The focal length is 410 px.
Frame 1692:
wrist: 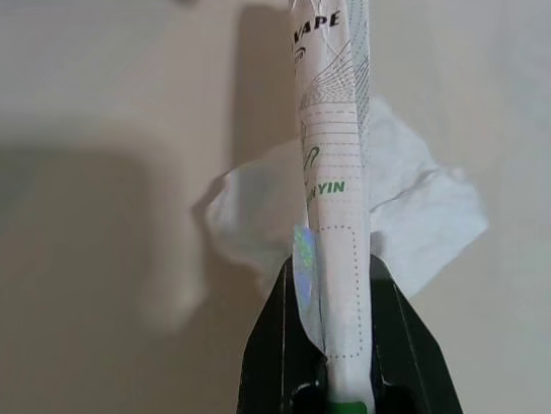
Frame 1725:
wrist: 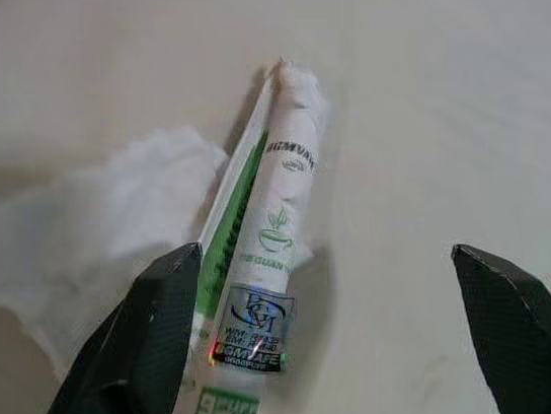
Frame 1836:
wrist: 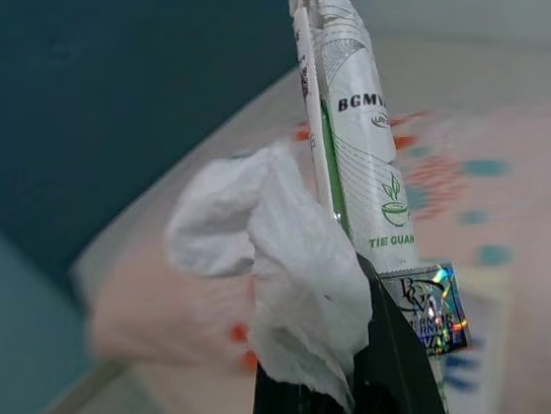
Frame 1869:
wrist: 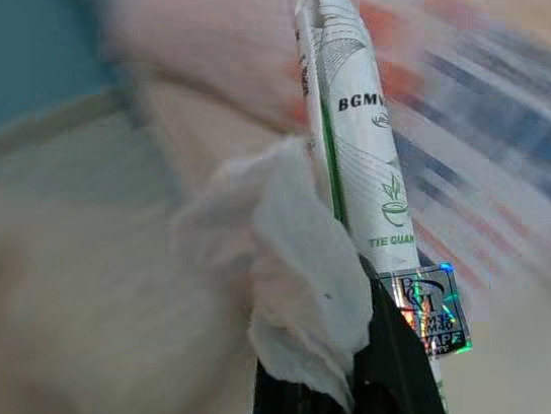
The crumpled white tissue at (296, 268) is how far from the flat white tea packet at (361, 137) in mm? 68
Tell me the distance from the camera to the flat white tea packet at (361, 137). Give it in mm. 123
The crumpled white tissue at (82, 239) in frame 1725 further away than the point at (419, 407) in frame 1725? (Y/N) N.
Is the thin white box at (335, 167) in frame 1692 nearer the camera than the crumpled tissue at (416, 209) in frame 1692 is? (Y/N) Y.
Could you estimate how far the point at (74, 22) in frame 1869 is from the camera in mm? 1061
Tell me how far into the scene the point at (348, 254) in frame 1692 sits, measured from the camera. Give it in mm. 69
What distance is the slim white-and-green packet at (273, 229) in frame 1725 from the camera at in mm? 130
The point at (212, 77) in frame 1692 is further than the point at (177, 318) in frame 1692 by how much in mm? 27
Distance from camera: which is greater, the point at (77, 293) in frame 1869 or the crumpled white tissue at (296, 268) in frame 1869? point at (77, 293) in frame 1869
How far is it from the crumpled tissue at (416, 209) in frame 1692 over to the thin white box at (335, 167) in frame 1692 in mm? 51
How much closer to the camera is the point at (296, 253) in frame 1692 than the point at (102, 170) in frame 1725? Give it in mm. 51
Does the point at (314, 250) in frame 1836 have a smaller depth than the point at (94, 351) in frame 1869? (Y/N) Y.
